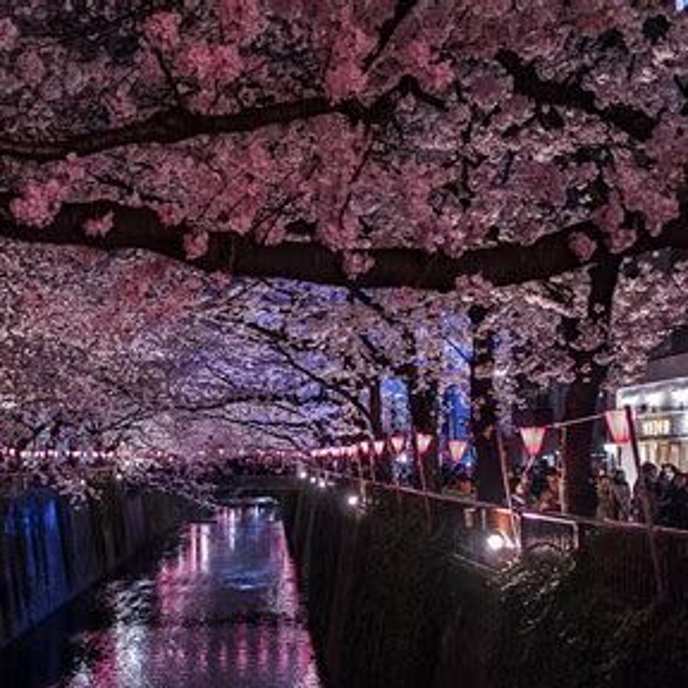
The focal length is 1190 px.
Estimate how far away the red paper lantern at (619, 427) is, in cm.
1155.5
